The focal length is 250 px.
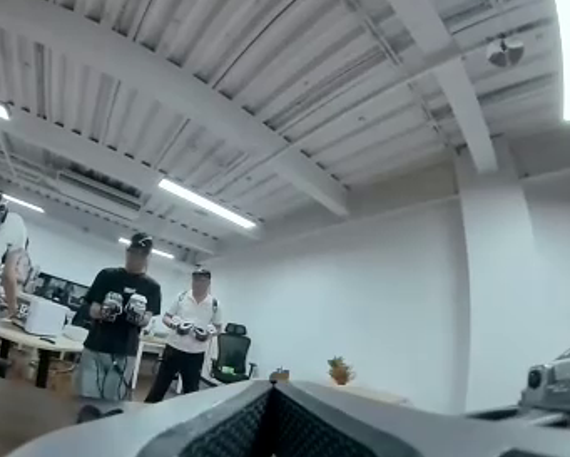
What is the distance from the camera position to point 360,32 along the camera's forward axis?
4.790ft

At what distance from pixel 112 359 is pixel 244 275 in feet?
9.696

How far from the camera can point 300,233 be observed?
3503 mm

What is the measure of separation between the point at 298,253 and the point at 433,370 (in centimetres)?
215.0

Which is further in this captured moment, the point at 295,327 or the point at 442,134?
the point at 295,327

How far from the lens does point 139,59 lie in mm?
1574

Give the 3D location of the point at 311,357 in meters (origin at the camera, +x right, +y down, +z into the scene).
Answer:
(0.325, 1.486, 2.697)

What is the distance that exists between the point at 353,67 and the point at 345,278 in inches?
81.63

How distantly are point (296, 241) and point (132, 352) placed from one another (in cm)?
260.4

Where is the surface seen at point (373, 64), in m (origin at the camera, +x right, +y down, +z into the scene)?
(0.640, -1.182, 1.634)

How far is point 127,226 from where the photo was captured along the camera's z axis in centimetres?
451.3

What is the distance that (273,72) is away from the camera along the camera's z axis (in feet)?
6.003

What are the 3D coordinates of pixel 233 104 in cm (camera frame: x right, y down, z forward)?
(-43.8, -108.7, 208.5)

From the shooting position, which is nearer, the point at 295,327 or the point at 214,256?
the point at 295,327

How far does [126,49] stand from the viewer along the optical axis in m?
1.506

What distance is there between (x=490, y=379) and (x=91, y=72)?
4085 millimetres

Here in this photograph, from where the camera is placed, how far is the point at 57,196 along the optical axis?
3.724 m

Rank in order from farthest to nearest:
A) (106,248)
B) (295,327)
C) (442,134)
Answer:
(106,248)
(295,327)
(442,134)

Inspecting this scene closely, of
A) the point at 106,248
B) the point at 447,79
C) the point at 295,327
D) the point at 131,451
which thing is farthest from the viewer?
the point at 106,248

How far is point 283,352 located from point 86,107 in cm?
371.0

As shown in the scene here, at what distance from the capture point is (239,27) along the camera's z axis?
152.5 centimetres

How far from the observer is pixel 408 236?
2.449 meters

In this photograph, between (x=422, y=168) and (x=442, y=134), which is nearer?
(x=442, y=134)
